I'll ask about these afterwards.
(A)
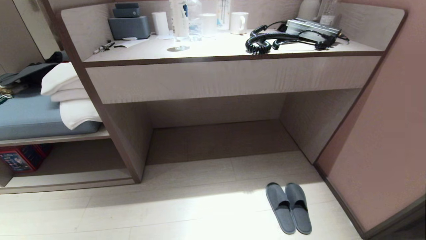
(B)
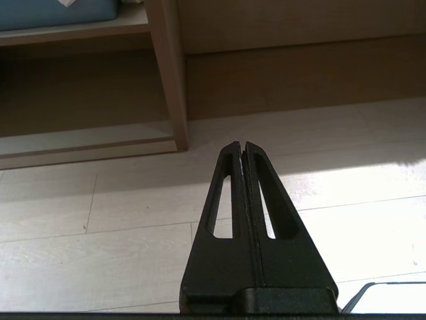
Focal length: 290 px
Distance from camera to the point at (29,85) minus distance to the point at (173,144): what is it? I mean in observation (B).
16.7 centimeters more distance.

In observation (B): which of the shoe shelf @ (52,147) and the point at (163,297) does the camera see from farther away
The shoe shelf @ (52,147) is further away.

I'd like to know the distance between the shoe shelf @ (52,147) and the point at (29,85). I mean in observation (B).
That's roughly 35.6 centimeters.

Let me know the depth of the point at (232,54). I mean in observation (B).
I'd say 123.5 centimeters.

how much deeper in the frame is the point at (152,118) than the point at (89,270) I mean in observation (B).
20.8 centimeters, approximately.

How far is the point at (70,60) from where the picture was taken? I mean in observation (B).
That's 115.1 centimeters.

